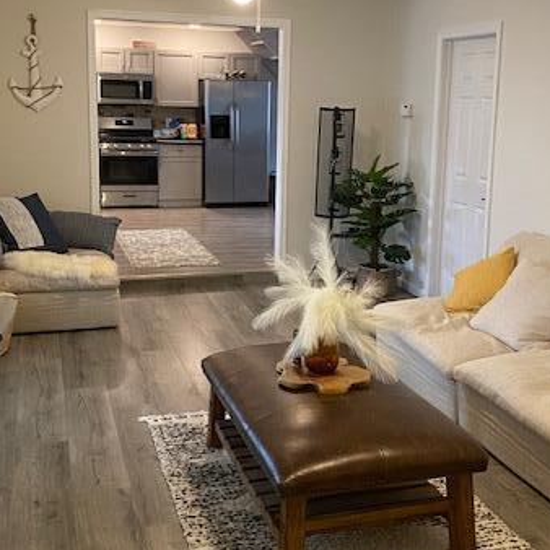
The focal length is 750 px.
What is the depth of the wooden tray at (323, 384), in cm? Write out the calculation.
Opposite edges: (278, 384), (370, 373)
Real span ≈ 33.5 cm
Apparent span = √((370 − 278)² + (384 − 373)²) = 93 px
Depth = focal length × real span / apparent span = 750 × 33.5 / 93 = 270.2 cm
